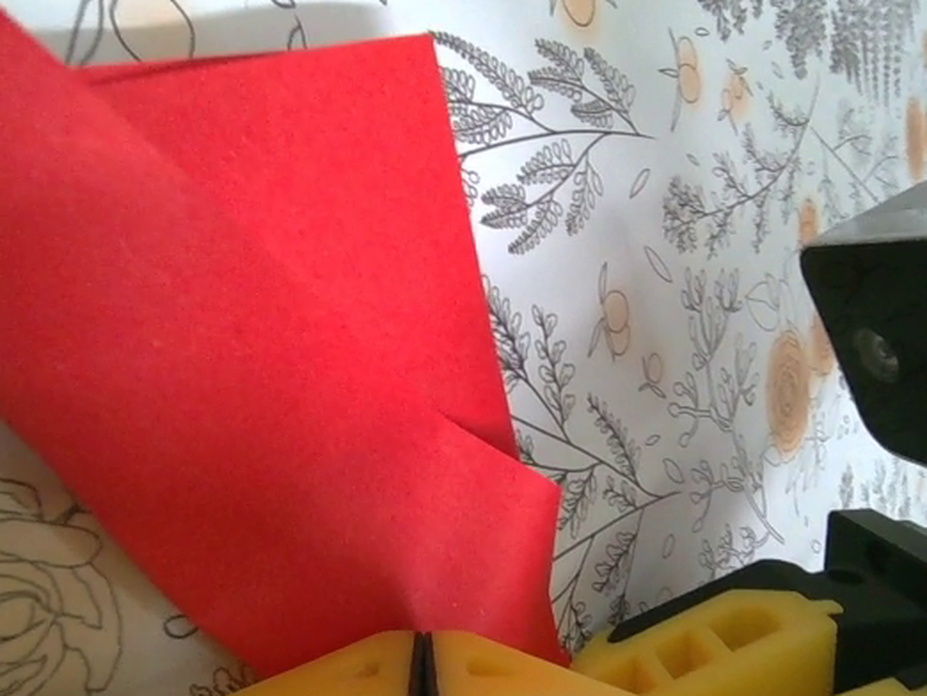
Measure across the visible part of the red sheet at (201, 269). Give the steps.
Real size ~ 6.3 cm
Edge pixels: (201, 61), (201, 625)
Apparent size = 625 - 61 = 564 px
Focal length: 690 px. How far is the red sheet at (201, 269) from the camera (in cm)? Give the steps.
Depth = focal length * real size / apparent size = 690 * 6.3 / 564 = 7.7 cm
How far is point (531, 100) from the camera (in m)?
0.121
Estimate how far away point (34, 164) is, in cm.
6.1
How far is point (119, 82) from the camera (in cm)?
7.1
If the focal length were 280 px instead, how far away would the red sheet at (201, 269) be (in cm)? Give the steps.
Depth = focal length * real size / apparent size = 280 * 6.3 / 564 = 3.1 cm
